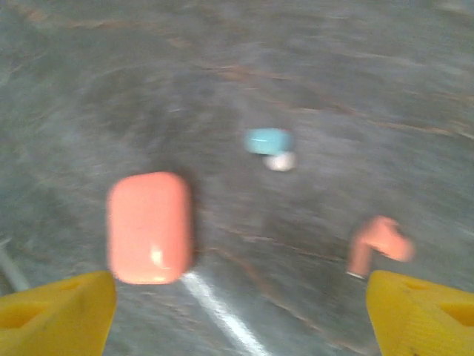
<question>Is the coral-red charging case at <150, 226> less than 16 centimeters from where the fingers end? (yes/no)</question>
<answer>Yes</answer>
<question>Check whether the end effector's approach axis comes within 5 centimeters of the light teal earbud at <268, 141>. (yes/no)</question>
<answer>Yes</answer>
<question>Does the coral-red earbud at <378, 244> appear on the left or right relative to the tool tip?</question>
<answer>Right</answer>
<question>How far ahead of your fingertips is the light teal earbud at <268, 141>, counting only the way the gripper faces? (Unit: cm)</question>
<answer>7.5 centimeters</answer>
<question>Along the gripper's pointing direction, how far is the fingertip plane from the coral-red earbud at <378, 244>? (Unit: cm)</question>
<answer>4.0 centimeters</answer>
